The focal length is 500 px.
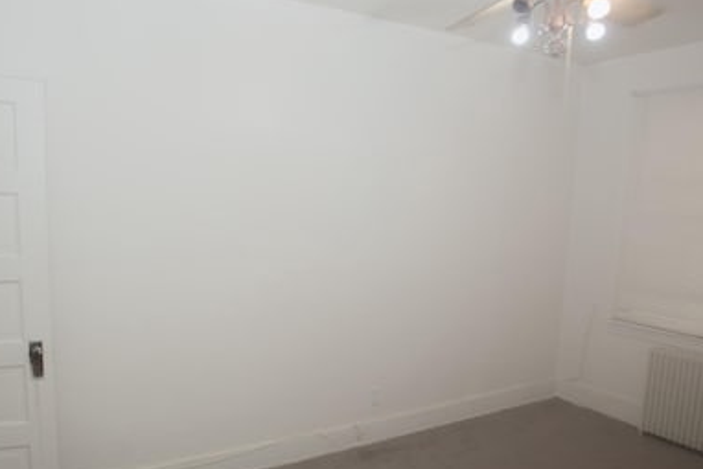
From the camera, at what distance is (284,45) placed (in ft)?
9.95

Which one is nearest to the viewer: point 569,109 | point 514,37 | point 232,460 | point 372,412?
point 514,37

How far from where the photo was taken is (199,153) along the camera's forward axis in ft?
9.16

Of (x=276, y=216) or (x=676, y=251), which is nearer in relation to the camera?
(x=276, y=216)

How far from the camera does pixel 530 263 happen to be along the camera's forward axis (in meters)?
4.27

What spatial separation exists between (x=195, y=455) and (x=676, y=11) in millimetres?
3883

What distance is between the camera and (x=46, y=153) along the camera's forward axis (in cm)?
241

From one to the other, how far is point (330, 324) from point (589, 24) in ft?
7.01

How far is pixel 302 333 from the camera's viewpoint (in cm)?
318

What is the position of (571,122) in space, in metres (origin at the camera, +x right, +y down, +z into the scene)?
(1.84, -0.92, 4.42)

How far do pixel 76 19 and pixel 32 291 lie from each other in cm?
134

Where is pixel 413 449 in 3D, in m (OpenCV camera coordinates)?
(0.43, 1.52, 3.38)

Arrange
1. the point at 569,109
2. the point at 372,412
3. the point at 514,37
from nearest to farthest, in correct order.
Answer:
the point at 514,37 → the point at 372,412 → the point at 569,109

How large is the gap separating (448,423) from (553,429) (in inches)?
31.3

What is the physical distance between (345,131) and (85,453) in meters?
2.42

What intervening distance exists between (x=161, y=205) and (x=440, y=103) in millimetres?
2079

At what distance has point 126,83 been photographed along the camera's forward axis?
8.53 ft

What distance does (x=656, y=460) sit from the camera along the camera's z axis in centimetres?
335

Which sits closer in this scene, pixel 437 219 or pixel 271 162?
pixel 271 162

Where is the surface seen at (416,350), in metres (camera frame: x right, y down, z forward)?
(0.48, 0.88, 3.69)

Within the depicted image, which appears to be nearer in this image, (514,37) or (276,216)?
(514,37)

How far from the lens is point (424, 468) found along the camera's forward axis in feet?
10.3

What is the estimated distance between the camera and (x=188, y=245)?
9.10 feet
